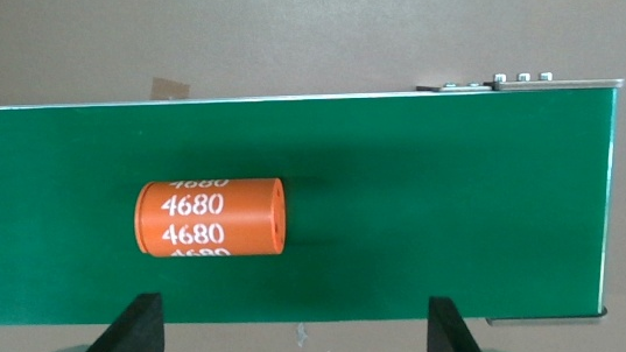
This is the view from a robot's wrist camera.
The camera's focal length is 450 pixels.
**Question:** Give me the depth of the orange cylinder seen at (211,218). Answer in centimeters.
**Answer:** 23.8 centimeters

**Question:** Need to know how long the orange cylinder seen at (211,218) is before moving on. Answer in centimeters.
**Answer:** 8.1 centimeters

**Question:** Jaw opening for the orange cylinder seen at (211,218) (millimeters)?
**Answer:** 40 millimeters

